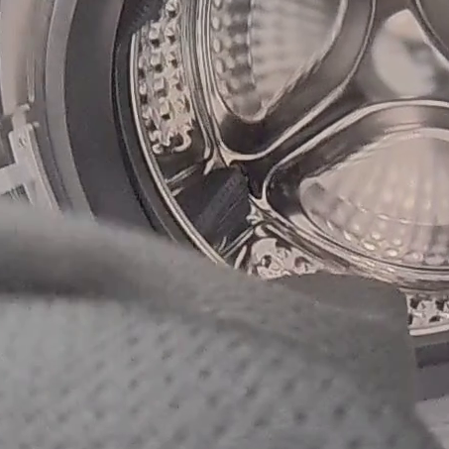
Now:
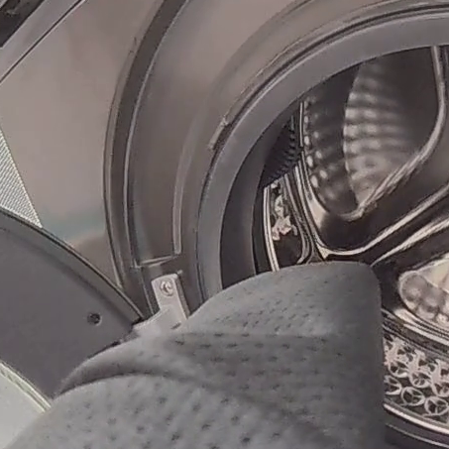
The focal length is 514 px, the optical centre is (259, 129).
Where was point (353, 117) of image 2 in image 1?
[258, 5]
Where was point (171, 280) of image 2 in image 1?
[27, 132]
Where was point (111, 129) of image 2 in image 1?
out of view
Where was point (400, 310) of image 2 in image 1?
[299, 218]
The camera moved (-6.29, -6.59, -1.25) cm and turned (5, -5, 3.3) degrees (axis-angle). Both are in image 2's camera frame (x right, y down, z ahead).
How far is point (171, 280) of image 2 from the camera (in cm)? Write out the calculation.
In image 1: (27, 132)
Lens distortion: too large to triangulate
Estimated depth ≈ 34.1 cm
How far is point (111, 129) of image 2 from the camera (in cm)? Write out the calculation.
In image 1: out of view, so can't triangulate
Estimated depth ≈ 32.3 cm
